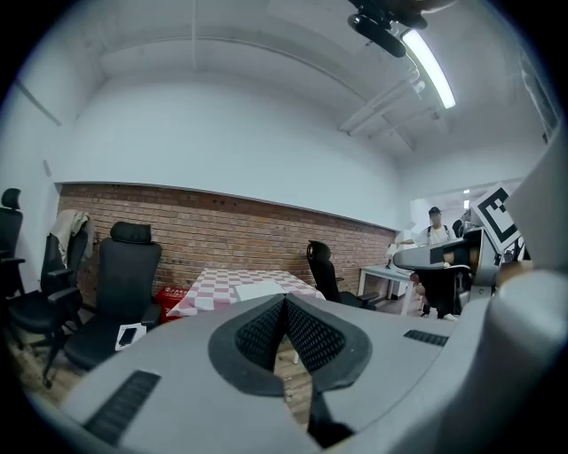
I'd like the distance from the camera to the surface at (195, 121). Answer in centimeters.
96.5 centimeters
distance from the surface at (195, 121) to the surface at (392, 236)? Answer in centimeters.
357.9 centimeters
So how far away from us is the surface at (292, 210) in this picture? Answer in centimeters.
145.4 centimeters
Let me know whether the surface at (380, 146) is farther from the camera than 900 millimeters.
yes
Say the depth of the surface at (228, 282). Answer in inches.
33.4 inches
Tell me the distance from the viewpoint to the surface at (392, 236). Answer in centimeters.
230.5 centimeters
